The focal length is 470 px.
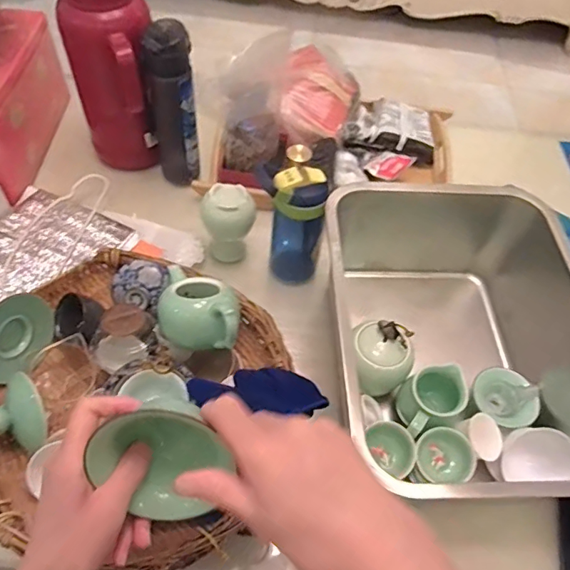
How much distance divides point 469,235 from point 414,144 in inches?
10.18

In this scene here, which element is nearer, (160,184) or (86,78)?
(86,78)

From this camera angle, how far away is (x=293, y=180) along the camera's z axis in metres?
0.591

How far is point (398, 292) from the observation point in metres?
0.707

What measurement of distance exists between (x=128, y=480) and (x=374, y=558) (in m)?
0.171

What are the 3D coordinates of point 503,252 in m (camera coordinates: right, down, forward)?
(0.308, -0.043, 0.684)

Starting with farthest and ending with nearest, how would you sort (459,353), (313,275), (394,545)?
(313,275), (459,353), (394,545)

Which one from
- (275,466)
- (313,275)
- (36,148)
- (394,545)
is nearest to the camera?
(394,545)

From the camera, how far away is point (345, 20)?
229.1cm

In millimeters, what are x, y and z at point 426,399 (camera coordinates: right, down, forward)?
(175, 142, 574)

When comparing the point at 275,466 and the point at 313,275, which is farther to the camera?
the point at 313,275

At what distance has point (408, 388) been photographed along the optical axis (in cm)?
55.9

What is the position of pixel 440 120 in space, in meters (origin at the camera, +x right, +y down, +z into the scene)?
(0.294, -0.304, 0.948)

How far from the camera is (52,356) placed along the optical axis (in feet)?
1.720

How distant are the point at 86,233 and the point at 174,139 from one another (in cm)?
19.8

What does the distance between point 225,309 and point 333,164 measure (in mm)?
430

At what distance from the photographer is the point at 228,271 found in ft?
2.357

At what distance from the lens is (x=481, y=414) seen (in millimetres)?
533

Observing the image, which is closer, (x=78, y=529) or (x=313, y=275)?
(x=78, y=529)

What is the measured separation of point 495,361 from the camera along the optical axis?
651 millimetres

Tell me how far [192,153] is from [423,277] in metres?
0.410

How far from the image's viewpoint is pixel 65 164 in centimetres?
87.4

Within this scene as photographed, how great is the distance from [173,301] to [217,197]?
0.713 ft
